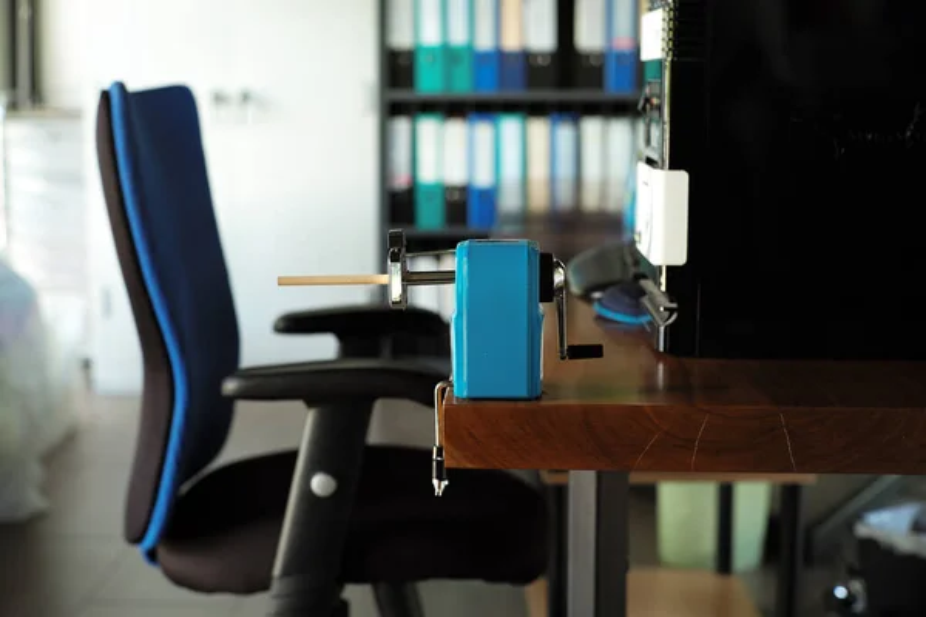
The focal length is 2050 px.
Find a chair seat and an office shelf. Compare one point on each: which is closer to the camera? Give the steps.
Chair seat: at (377, 529), depth ≈ 232.7 cm
Office shelf: at (513, 99), depth ≈ 498.8 cm
Compare the depths: 232.7 < 498.8
Closer: chair seat
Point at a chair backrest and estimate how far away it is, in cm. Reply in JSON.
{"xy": [167, 292], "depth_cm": 233.0}
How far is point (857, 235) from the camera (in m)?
2.042
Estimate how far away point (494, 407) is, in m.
1.822
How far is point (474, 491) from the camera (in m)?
2.455
